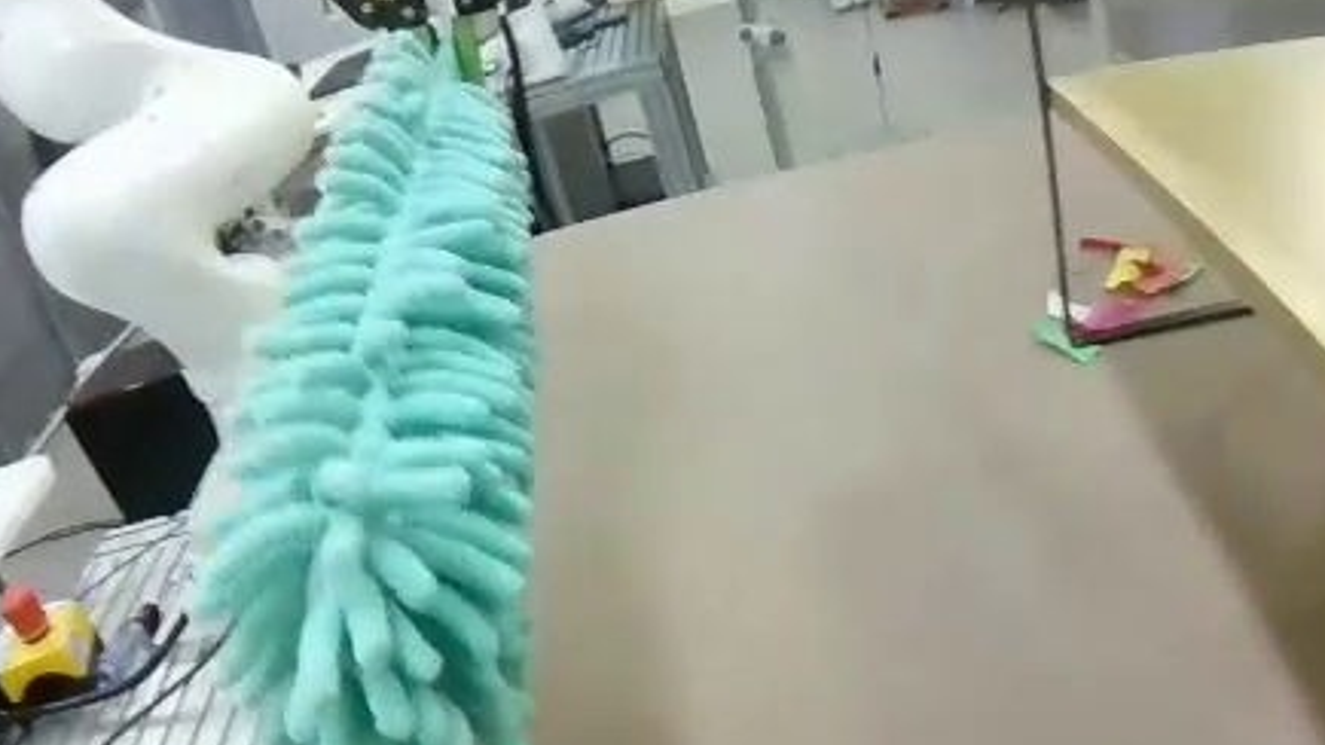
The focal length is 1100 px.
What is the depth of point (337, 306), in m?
0.25
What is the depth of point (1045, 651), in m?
0.44
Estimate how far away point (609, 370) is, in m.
0.73
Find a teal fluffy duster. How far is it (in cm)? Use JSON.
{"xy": [373, 535], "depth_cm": 19.8}
